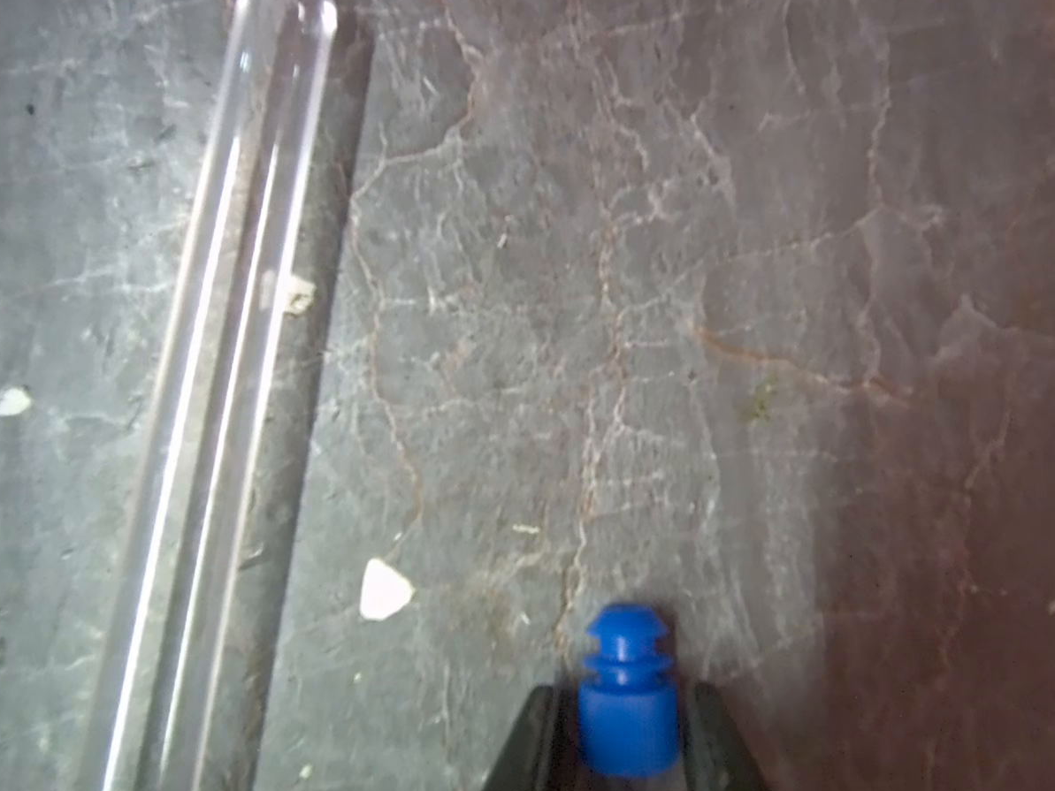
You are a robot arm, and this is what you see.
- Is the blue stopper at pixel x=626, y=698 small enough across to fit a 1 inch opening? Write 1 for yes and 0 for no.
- 1
